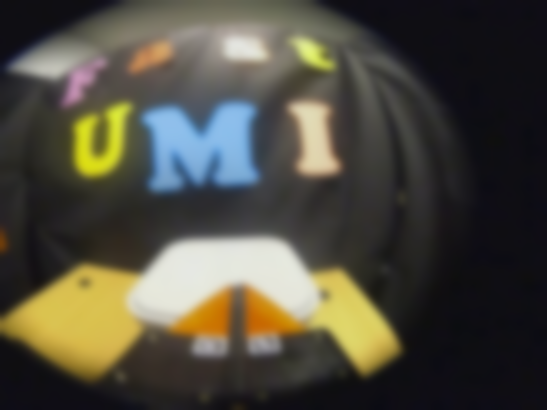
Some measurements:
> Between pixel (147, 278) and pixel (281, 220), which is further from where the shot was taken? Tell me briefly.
Pixel (281, 220), I'd say.
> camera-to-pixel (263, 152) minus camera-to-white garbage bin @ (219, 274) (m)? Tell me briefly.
Around 0.332 m, I think.
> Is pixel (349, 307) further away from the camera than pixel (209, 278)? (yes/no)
Yes.
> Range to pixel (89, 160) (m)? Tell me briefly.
The depth is 0.350 m.
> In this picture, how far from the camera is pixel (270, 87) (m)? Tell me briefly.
That's 0.477 m.
